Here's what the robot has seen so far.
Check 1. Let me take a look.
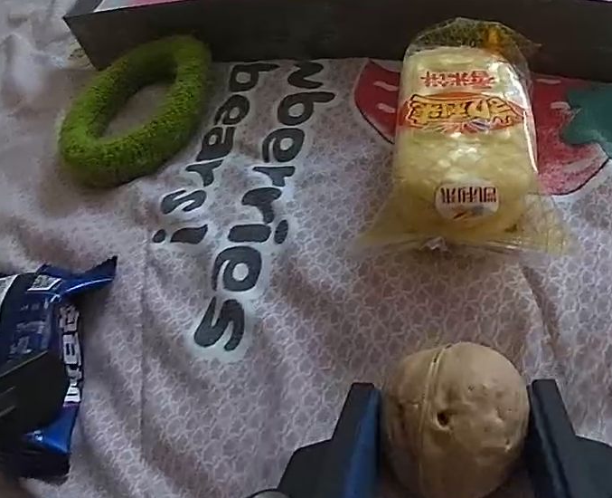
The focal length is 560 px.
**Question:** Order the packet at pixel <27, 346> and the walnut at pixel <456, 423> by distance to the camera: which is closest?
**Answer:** the walnut

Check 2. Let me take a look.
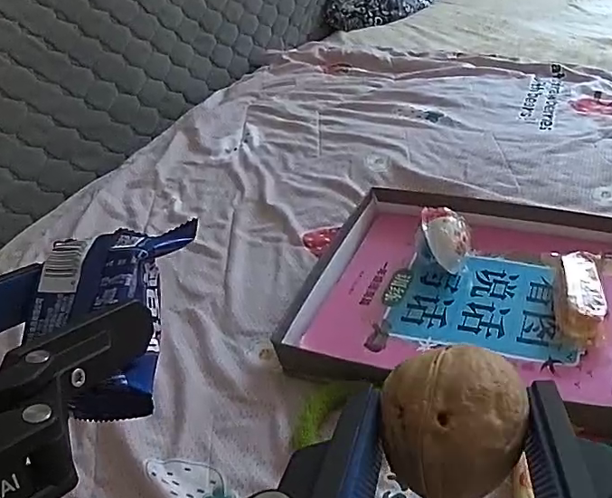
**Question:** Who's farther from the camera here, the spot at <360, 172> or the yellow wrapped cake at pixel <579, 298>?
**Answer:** the spot at <360, 172>

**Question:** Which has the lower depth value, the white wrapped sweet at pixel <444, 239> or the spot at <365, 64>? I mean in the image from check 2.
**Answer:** the white wrapped sweet at pixel <444, 239>

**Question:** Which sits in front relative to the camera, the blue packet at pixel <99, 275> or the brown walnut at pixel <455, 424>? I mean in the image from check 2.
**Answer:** the brown walnut

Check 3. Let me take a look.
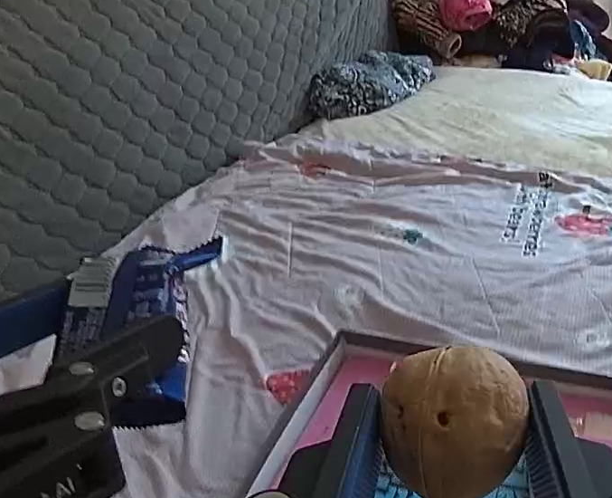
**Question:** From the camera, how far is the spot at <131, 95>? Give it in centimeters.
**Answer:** 90.9cm

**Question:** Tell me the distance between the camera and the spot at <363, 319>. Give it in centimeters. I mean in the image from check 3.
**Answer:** 60.6cm

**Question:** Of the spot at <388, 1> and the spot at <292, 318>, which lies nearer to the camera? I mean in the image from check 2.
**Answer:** the spot at <292, 318>

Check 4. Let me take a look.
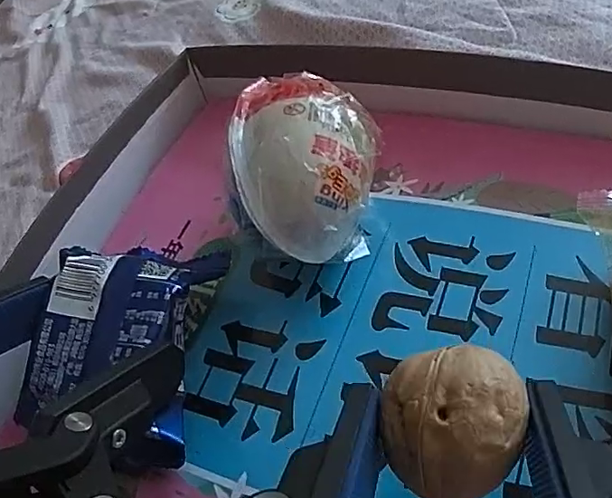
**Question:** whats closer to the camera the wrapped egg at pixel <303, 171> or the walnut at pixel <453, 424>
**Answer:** the walnut

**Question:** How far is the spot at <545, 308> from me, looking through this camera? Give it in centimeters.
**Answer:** 15.9cm

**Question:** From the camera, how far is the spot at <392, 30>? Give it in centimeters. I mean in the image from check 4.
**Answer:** 26.2cm

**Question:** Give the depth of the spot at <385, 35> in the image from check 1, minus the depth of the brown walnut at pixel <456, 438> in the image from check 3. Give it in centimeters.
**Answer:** 11.5cm

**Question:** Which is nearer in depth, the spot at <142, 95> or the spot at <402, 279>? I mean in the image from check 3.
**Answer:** the spot at <402, 279>

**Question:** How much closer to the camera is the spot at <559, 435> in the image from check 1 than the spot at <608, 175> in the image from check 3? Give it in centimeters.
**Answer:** 79.1cm

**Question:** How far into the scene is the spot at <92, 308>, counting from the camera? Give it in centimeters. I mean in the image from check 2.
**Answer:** 17.9cm

